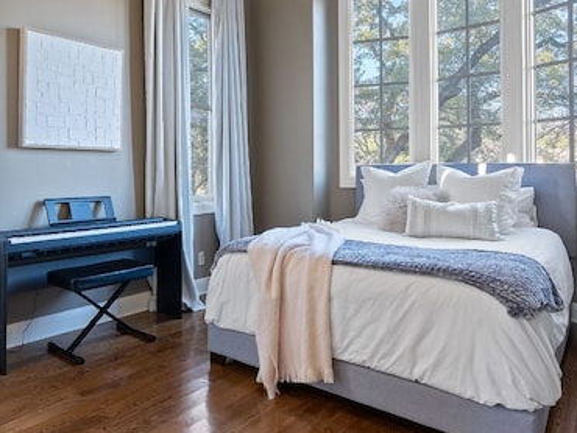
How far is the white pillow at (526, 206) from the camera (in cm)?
333.0
